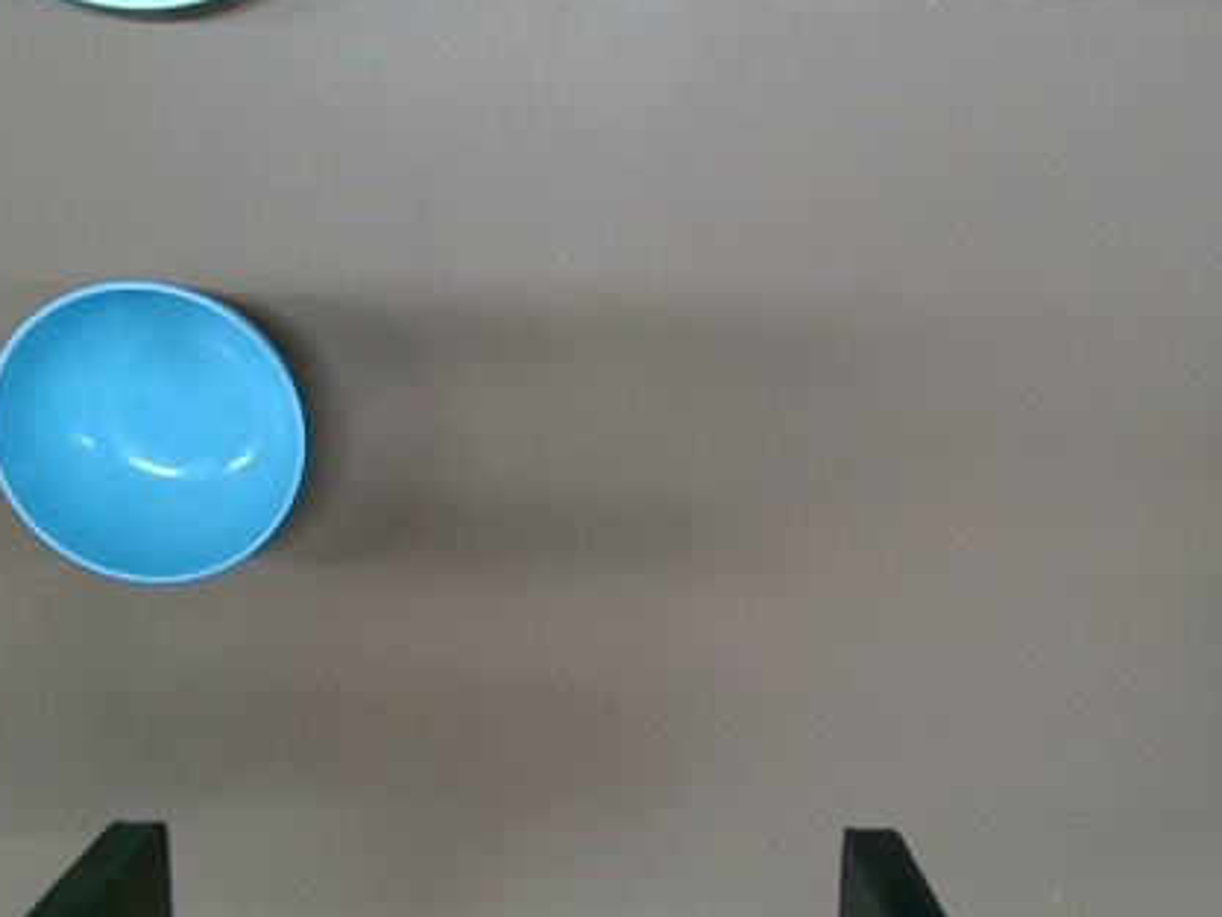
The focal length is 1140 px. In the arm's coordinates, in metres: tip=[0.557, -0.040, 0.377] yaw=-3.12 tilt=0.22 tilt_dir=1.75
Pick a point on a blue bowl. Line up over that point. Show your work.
Blue bowl: at (147, 432)
Going straight down, the gripper lands at: (529, 306)
Error right in the picture: about -0.184 m
Error up in the picture: about -0.054 m
Picture right, in the arm's axes = (cos(yaw), sin(yaw)) = (cos(-3.12), sin(-3.12)) = (-1.000, -0.022)
Picture up, in the arm's axes = (-sin(yaw), cos(yaw)) = (0.022, -1.000)
Move = error right * picture right + error up * picture up = -0.184 * (-1.000, -0.022) + (-0.054) * (0.022, -1.000) = (0.183, 0.058) m
Target = tip + move = (0.557, -0.040) + (0.183, 0.058) = (0.740, 0.018) m
Length of the move = sqrt(0.183^2 + 0.058^2) = 0.192 m
Lined up before the move (within 0.02 m)? 0.192 >= 0.02, so no
